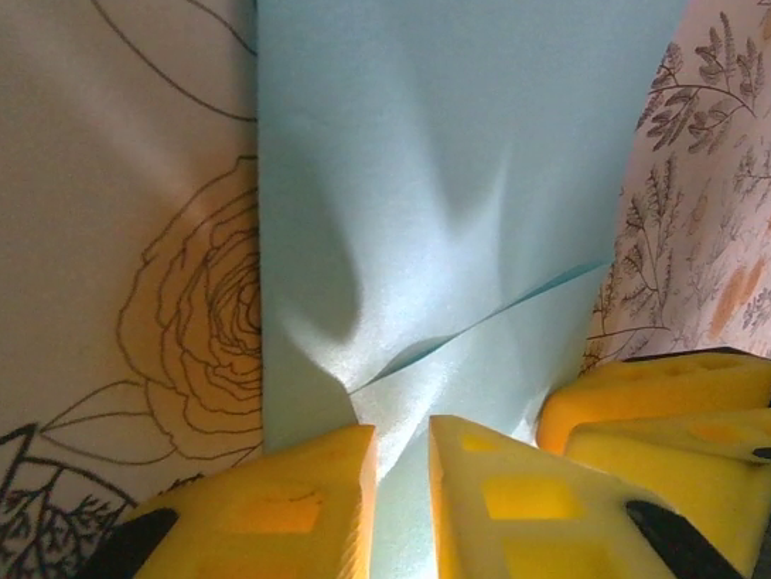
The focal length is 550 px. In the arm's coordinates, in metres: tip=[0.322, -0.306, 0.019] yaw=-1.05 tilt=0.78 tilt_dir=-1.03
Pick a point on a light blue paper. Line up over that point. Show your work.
Light blue paper: pixel (461, 51)
Going straight down, the gripper lands at: (384, 432)
Error right in the image: about 0.015 m
Error up in the image: about 0.062 m
Image right, in the arm's axes = (cos(yaw), sin(yaw)) = (cos(-1.05), sin(-1.05)) = (0.498, -0.867)
Image up, in the arm's axes = (-sin(yaw), cos(yaw)) = (0.867, 0.498)
Move = error right * image right + error up * image up = 0.015 * (0.498, -0.867) + 0.062 * (0.867, 0.498) = (0.061, 0.018) m
Target = tip + move = (0.322, -0.306) + (0.061, 0.018) = (0.383, -0.288) m
Distance to move = sqrt(0.061^2 + 0.018^2) = 0.064 m
Lined up to begin with (within 0.02 m)? 0.064 >= 0.02, so no
